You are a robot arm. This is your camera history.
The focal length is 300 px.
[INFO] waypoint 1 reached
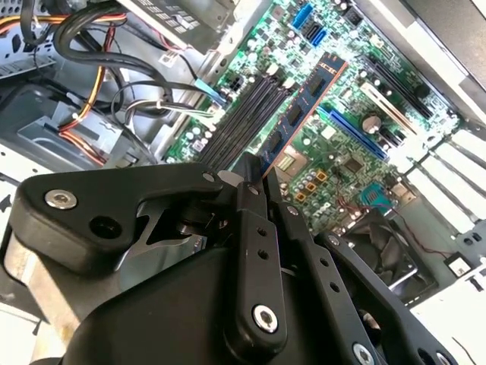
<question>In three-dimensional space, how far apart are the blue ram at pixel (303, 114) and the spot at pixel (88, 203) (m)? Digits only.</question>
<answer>0.094</answer>
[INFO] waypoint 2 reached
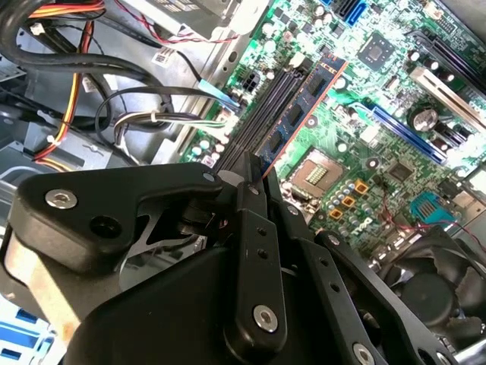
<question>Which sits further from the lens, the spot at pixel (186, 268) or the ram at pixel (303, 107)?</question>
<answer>ram at pixel (303, 107)</answer>
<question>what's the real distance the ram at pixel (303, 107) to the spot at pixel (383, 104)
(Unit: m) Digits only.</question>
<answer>0.159</answer>
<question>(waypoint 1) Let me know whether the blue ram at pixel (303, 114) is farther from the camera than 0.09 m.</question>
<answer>yes</answer>
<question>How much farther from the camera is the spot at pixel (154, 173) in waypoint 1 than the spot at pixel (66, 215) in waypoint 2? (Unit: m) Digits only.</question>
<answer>0.031</answer>
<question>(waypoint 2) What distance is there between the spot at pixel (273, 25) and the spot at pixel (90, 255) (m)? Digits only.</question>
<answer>0.218</answer>
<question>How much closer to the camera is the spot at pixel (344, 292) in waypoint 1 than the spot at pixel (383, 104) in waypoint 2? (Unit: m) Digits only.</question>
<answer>0.175</answer>
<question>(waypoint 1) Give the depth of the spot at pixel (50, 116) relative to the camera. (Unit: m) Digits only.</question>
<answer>0.289</answer>
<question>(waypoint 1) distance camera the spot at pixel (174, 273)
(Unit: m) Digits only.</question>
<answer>0.070</answer>
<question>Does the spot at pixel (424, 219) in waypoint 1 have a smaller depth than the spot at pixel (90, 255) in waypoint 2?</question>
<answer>no</answer>
